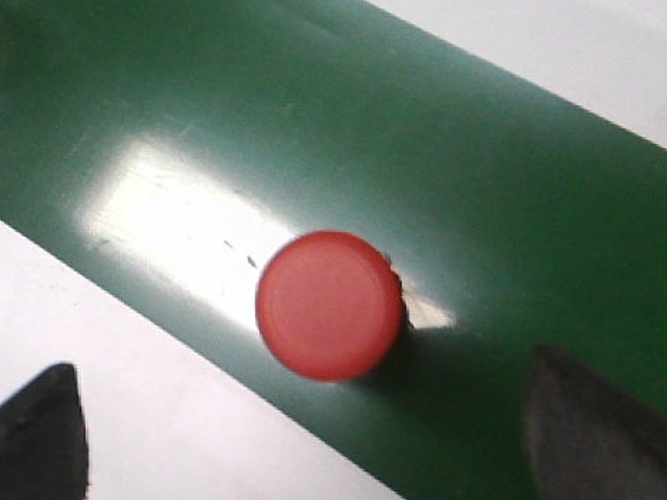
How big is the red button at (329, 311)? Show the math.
Real span ≈ 3.4 cm
Endpoints: (329, 231), (329, 379)
Span in the image = 379 - 231 = 148 px
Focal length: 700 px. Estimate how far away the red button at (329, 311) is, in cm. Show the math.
Distance = focal length * real span / span in the image = 700 * 3.4 / 148 = 16.1 cm
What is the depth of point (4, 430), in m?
0.089
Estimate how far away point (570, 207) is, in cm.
24.5
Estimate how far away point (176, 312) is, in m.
0.262
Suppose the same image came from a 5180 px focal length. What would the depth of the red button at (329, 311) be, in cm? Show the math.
Distance = focal length * real span / span in the image = 5180 * 3.4 / 148 = 119.0 cm
